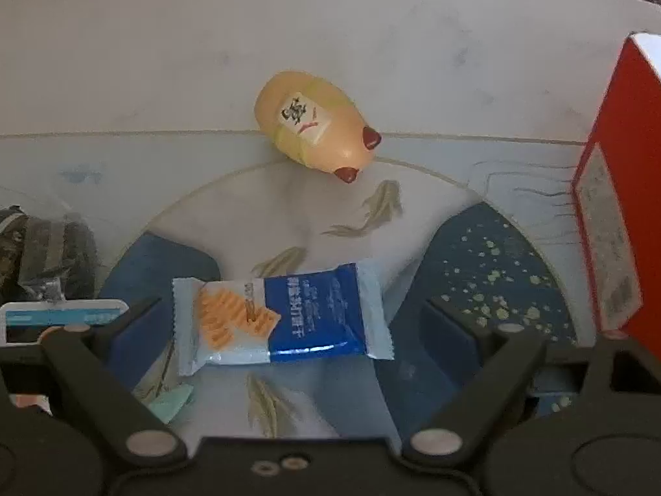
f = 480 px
Question: How long is the yellow pig-shaped toy @ (312, 121) from one end to the other, in centimeters?
Answer: 7.5 cm

Question: How wide does the yellow pig-shaped toy @ (312, 121) measure, in centimeters?
Answer: 4.6 cm

